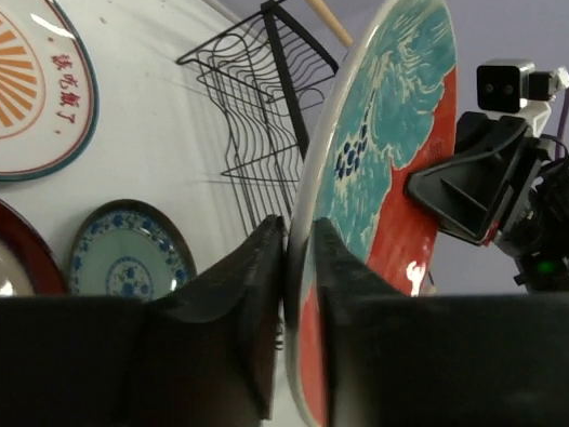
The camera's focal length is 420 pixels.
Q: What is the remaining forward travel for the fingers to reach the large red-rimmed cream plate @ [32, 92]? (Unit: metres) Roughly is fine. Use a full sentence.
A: The fingertips would draw level with the large red-rimmed cream plate @ [32, 92] after a forward move of 0.19 metres.
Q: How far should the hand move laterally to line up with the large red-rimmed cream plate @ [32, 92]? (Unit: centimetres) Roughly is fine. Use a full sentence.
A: The lateral move that lines the hand up with the large red-rimmed cream plate @ [32, 92] is 22 centimetres to the left.
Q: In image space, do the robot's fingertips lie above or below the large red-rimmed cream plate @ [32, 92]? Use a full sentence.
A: In the image, the robot's fingertips are below the large red-rimmed cream plate @ [32, 92].
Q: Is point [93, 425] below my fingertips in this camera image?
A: Yes.
